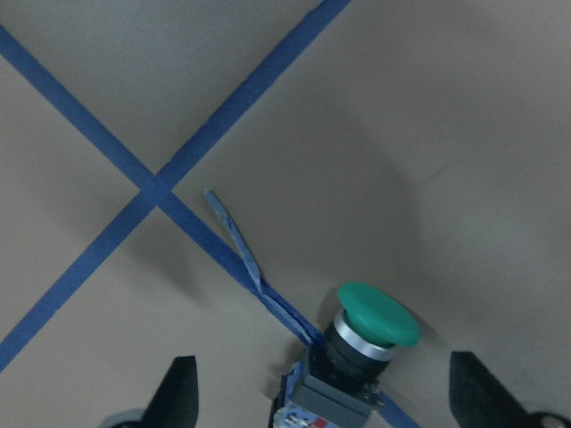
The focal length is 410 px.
1. Horizontal and vertical move so the jaws point at the green button in cm?
2.4 to the right, 1.4 up
2. What is the depth gap between the gripper fingertips and the green button, along the approach direction only in cm?
1.5
